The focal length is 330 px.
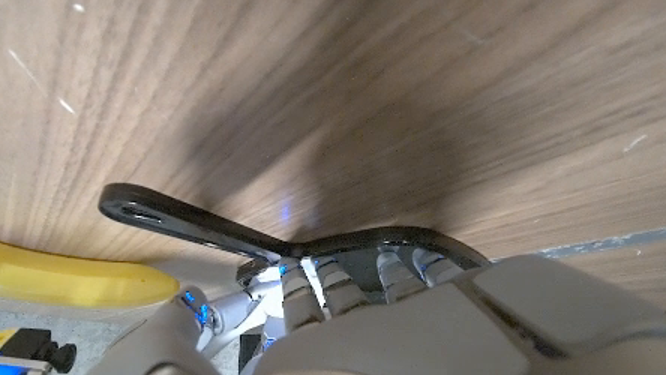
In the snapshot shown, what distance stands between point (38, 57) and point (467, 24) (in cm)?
9.2

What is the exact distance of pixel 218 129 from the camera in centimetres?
9.1

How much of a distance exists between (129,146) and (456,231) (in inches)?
4.64

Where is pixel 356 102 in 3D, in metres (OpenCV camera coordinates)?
(0.005, -0.018, 0.082)

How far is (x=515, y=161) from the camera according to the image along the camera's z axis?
9.9 cm

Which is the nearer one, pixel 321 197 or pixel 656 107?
pixel 656 107

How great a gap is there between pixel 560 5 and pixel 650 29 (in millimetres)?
18

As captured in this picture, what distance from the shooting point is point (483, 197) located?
11.4cm

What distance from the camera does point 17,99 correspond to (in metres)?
0.08

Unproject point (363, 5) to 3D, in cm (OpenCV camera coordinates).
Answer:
(0.5, -3.0, 6.4)

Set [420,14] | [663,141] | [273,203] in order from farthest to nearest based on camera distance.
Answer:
[273,203], [663,141], [420,14]

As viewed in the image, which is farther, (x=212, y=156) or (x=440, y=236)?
(x=440, y=236)

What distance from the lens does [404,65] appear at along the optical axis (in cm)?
7.4

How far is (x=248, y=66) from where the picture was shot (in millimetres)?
75

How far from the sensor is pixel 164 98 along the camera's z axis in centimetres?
8.2

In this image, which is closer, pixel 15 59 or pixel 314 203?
pixel 15 59

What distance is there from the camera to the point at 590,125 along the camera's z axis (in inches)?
3.43

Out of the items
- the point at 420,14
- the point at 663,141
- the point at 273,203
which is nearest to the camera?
the point at 420,14

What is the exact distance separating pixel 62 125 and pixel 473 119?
112 millimetres

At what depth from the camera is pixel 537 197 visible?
11.3 centimetres

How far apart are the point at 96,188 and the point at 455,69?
12.3cm

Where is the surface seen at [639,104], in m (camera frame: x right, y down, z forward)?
(0.068, -0.017, 0.081)
